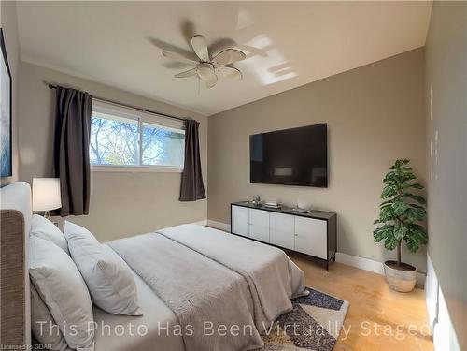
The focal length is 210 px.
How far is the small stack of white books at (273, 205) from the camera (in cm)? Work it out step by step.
Edges: (263, 203), (282, 206)
Actual size ~ 29.6 cm
Size in the image = sqrt((282 - 263)**2 + (206 - 203)**2) = 19 px
Distance = focal length * actual size / size in the image = 210 * 29.6 / 19 = 327.2 cm
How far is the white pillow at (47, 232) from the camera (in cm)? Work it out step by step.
Edges: (33, 214), (68, 254)
Actual size ~ 34.0 cm
Size in the image = sqrt((68 - 33)**2 + (254 - 214)**2) = 53 px
Distance = focal length * actual size / size in the image = 210 * 34.0 / 53 = 134.7 cm
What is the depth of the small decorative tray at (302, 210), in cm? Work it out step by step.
Edges: (291, 208), (311, 211)
Actual size ~ 27.7 cm
Size in the image = sqrt((311 - 291)**2 + (211 - 208)**2) = 20 px
Distance = focal length * actual size / size in the image = 210 * 27.7 / 20 = 290.9 cm
